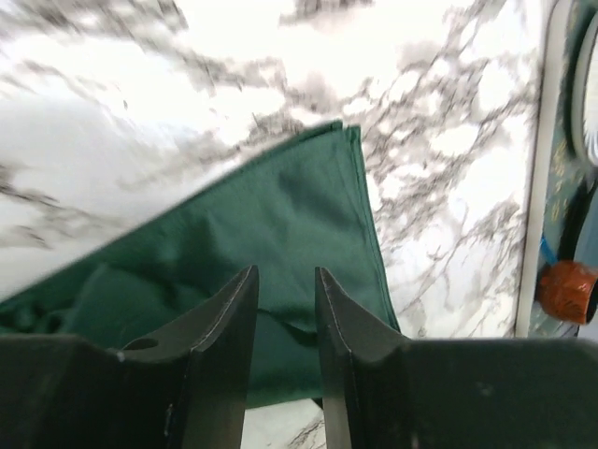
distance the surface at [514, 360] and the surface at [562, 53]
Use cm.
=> Close to 46.1 centimetres.
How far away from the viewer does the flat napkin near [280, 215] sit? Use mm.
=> Its depth is about 202 millimetres.
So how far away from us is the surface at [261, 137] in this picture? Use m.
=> Roughly 0.185 metres from the viewpoint.
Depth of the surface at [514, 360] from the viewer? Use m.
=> Roughly 0.033 metres from the viewpoint.
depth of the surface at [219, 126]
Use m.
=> 0.170 metres.
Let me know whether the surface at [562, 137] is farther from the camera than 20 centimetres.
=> yes
